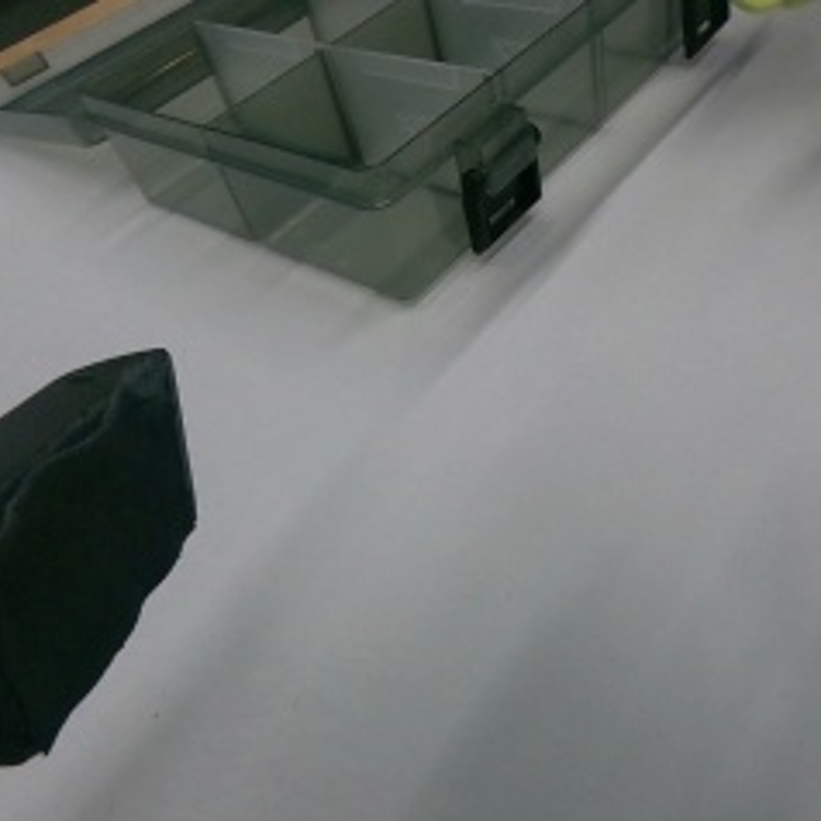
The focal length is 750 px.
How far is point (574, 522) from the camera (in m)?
0.149
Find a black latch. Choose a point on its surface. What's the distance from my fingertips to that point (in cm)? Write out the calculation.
Where the fingertips would meet: pixel (554, 457), depth ≈ 11.2 cm
Black latch: pixel (498, 163), depth ≈ 18.9 cm
Forward = object depth − fingertip depth = 18.9 − 11.2 = 7.7 cm
Right of the fingertips ≈ -0.7 cm
Down from the fingertips ≈ -7.0 cm
Distance = √(forward² + right² + down²) = √(7.7² + (-0.7)² + (-7.0)²) = 10.4 cm
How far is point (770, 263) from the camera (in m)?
0.188
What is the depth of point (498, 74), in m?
0.186
